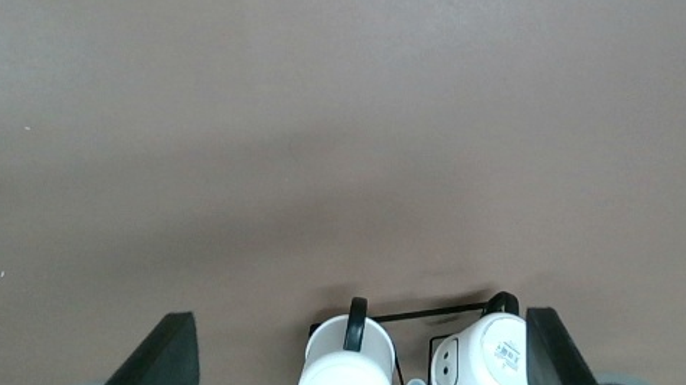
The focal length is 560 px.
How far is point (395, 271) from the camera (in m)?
0.64
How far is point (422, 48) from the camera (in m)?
0.61
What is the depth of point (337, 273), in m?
0.64
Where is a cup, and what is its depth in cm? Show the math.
Location: (346, 377)
Endpoints: (303, 367), (391, 374)
Apparent span = sqrt((391 - 303)^2 + (374 - 367)^2) = 88 px
Physical span: about 8.3 cm
Depth = focal length * physical span / apparent span = 560 * 8.3 / 88 = 52.8 cm
